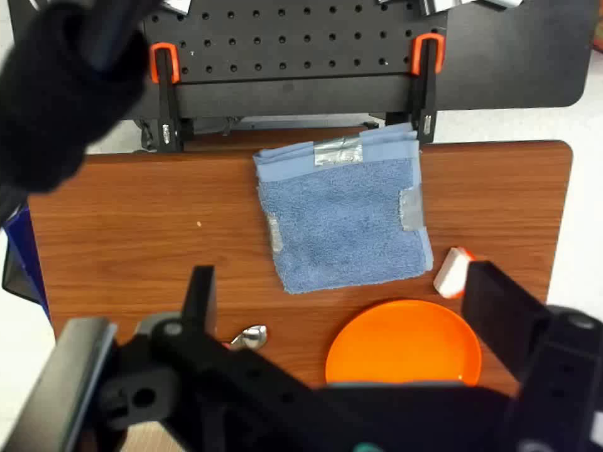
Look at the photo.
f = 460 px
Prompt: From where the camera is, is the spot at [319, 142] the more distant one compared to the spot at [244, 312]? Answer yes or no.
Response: no

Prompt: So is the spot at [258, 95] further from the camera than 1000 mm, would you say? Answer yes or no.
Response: no

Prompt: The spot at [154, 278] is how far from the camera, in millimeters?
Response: about 529 mm

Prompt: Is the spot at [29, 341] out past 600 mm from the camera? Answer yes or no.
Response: yes

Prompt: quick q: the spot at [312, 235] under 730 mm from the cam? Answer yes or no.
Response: yes

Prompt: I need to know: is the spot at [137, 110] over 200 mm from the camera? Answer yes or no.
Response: yes

